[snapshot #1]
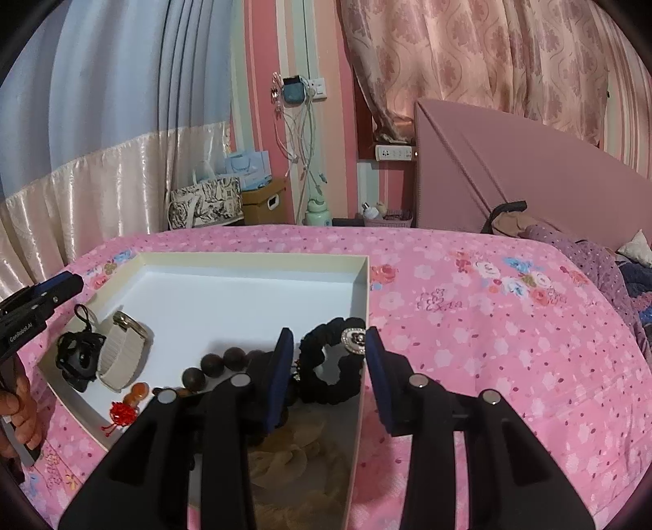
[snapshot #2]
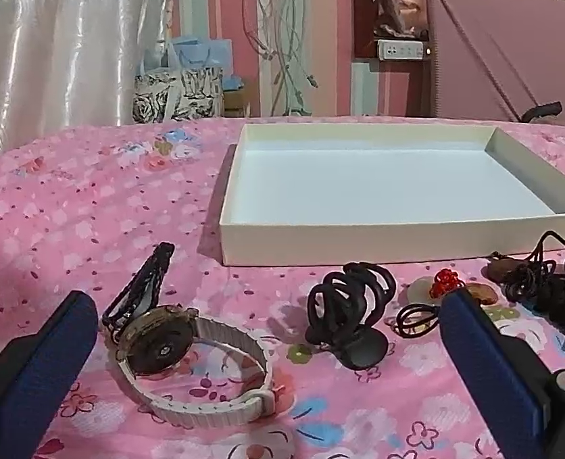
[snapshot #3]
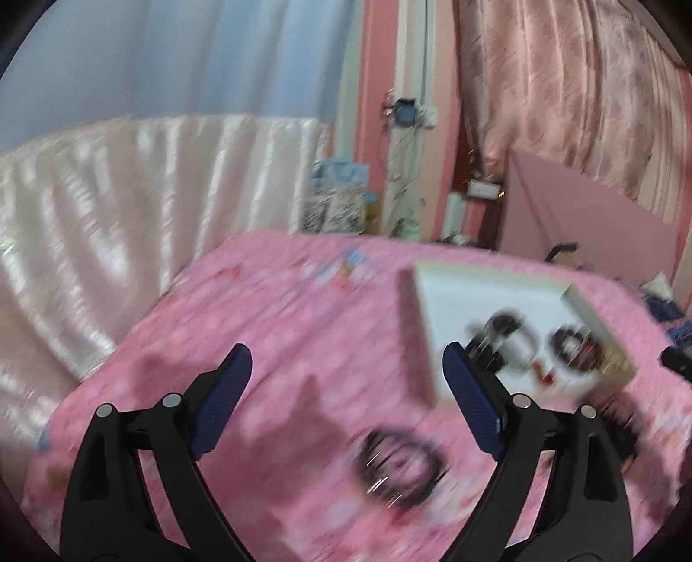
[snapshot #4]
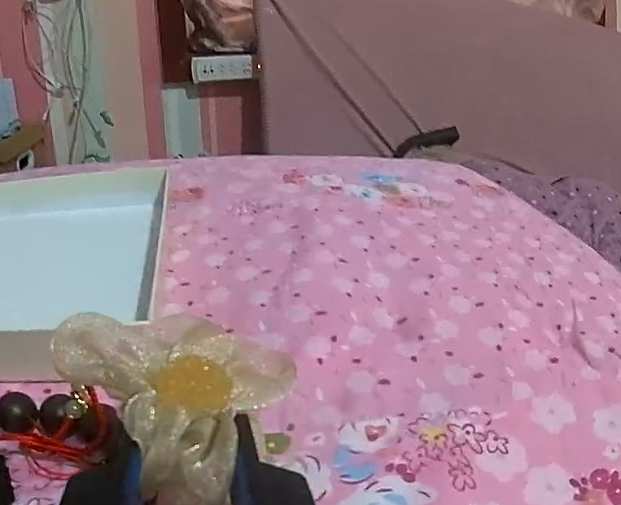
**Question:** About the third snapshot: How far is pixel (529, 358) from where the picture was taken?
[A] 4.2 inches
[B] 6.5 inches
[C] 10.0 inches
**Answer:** [C]

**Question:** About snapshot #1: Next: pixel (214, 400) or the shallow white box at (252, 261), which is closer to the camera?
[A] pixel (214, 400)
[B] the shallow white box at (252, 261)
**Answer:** [A]

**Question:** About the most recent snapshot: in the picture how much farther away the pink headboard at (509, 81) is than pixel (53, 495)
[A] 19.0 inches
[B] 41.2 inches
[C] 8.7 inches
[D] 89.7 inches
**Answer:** [B]

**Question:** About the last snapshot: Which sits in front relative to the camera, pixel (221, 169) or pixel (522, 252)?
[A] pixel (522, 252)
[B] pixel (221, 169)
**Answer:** [A]

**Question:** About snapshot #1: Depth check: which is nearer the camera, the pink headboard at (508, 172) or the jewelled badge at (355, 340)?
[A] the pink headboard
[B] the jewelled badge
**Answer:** [B]

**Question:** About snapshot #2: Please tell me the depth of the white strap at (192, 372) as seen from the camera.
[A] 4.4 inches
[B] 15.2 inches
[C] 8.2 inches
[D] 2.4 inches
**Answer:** [C]

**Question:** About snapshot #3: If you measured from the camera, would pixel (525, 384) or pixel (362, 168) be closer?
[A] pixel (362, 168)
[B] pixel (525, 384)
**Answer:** [B]

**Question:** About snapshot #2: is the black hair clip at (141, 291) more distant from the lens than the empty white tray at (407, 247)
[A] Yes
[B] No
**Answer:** [B]

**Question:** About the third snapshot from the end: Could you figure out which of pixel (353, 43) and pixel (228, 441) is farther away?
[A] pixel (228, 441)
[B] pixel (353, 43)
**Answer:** [B]

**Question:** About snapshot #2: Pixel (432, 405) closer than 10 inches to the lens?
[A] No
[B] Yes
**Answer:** [B]

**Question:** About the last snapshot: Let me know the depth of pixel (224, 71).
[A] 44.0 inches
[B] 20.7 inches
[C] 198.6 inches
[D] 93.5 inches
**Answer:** [A]

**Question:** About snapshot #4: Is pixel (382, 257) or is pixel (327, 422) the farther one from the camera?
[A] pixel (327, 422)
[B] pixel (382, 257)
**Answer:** [B]

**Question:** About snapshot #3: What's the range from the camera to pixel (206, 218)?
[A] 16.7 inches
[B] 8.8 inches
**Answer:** [A]

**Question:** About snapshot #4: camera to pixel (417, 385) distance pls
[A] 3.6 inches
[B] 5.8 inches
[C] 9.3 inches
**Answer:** [C]

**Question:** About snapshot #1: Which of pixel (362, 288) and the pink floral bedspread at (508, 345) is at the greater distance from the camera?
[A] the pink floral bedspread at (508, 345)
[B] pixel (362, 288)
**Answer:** [B]

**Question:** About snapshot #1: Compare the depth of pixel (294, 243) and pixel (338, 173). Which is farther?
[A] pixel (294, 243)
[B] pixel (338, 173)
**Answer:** [B]

